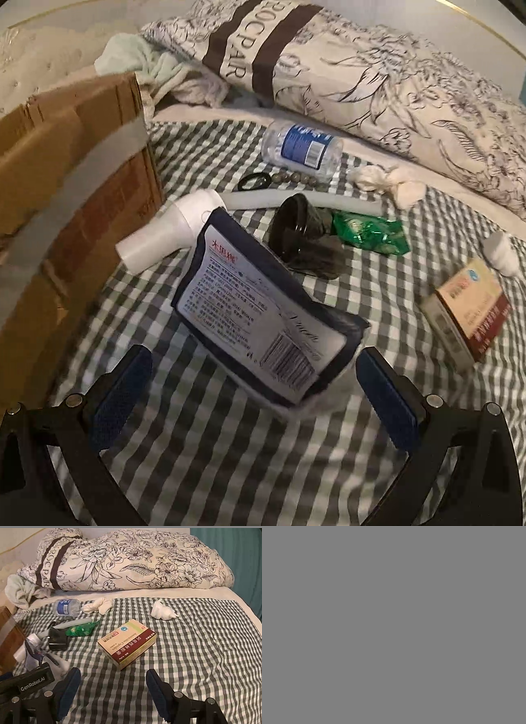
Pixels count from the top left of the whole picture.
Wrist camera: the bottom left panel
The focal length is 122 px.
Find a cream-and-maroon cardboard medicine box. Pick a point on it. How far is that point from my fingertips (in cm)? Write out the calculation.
Where the fingertips would meet: at (114, 671), depth ≈ 12.9 cm
Cream-and-maroon cardboard medicine box: at (127, 641), depth ≈ 24.0 cm
Ahead = object depth - fingertip depth = 24.0 - 12.9 = 11.1 cm
Right of the fingertips ≈ 2.5 cm
Down from the fingertips ≈ -3.1 cm
Distance = √(ahead² + right² + down²) = √(11.1² + 2.5² + (-3.1)²) = 11.8 cm
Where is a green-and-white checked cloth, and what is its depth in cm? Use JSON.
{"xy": [203, 656], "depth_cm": 21.4}
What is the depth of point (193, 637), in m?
0.251
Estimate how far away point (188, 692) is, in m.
0.170
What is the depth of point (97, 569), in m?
0.408
